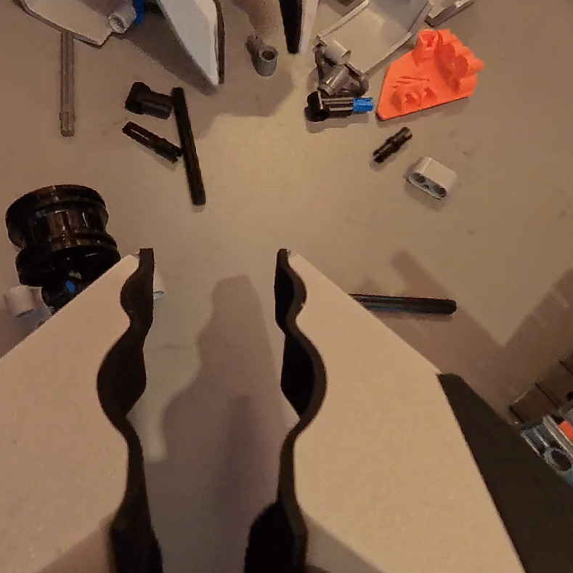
What's the depth of the spot at pixel <271, 363> in this frame in centimeters? Tell me briefly.
Roughly 18.5 cm from the viewpoint.
Can you tell how far the spot at pixel <289, 457> is from the camera in centimeters? Tell me briefly.
About 7.9 cm from the camera.
Can you tell if the spot at pixel <178, 155> is more than 10 cm away from the camera? Reply YES or NO.
YES
Please tell me the depth of the spot at pixel <547, 372> as seen from the camera. Answer in centimeters. Tell me briefly.
About 20.1 cm from the camera.
Out of the spot at pixel <157, 364> and the spot at pixel <362, 539>, which one is the farther away? Tell me briefly.
The spot at pixel <157, 364> is further away.
please estimate depth for the spot at pixel <94, 78>
Answer in centimeters. Tell me briefly.
I'd say 21.2 cm.
